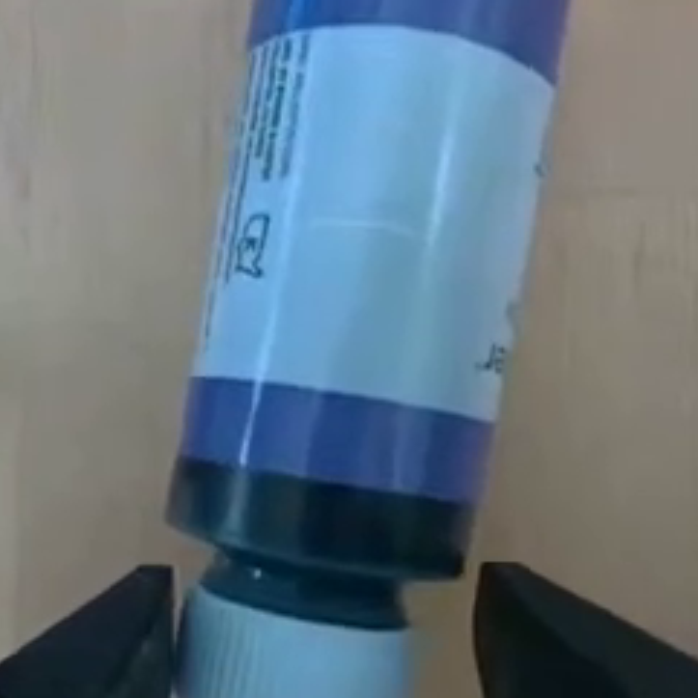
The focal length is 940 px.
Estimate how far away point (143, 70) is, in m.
0.127
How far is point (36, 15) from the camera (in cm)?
12.9
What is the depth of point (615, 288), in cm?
12.2
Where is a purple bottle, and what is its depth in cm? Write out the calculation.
Pixel: (375, 293)
Opposite edges: (189, 387), (489, 438)
Size in pixels = √((489 - 189)² + (438 - 387)²) = 304 px
Real size ≈ 3.0 cm
Distance from the camera = focal length × real size / size in pixels = 940 × 3.0 / 304 = 9.3 cm
